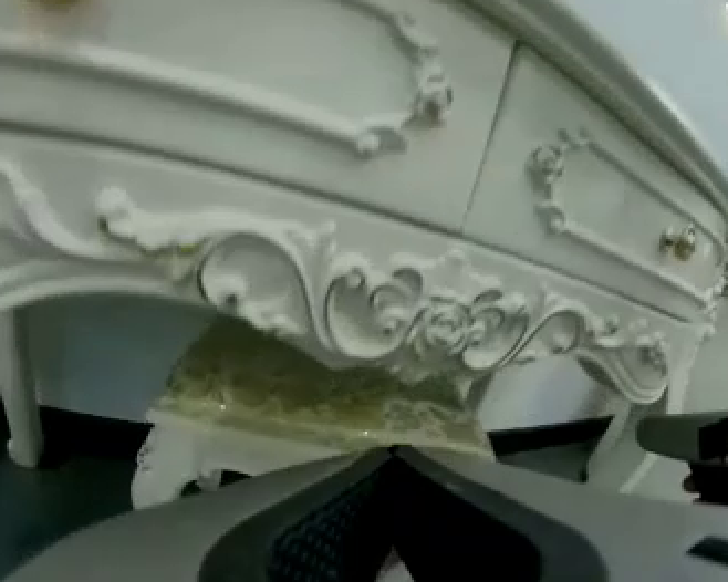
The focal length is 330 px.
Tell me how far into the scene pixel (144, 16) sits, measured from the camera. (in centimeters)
8.8 centimetres
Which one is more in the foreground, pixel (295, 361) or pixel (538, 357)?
pixel (538, 357)
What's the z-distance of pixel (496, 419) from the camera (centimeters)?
83.1 centimetres
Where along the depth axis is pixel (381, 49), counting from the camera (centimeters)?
12.6 centimetres
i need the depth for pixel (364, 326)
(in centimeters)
16.4 centimetres
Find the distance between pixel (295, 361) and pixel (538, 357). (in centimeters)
22.8 centimetres
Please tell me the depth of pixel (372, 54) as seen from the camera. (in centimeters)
12.5 centimetres
